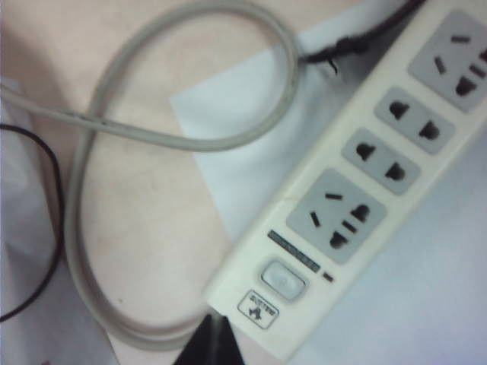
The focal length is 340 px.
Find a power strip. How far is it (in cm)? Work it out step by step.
Position in the image: (416, 113)
Edge pixels: (323, 134), (416, 206)
Span in pixels = √((416 - 323)² + (206 - 134)²) = 118 px
True span ≈ 5.3 cm
Distance = focal length · true span / span in pixels = 340 · 5.3 / 118 = 15.3 cm
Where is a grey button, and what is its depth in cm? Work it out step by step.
Position in the image: (278, 277)
Edge pixels: (267, 268), (299, 294)
Span in pixels = √((299 - 267)² + (294 - 268)²) = 41 px
True span ≈ 2.0 cm
Distance = focal length · true span / span in pixels = 340 · 2.0 / 41 = 16.6 cm
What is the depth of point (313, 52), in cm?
19.4
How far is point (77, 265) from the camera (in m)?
0.214
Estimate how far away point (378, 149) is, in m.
0.157
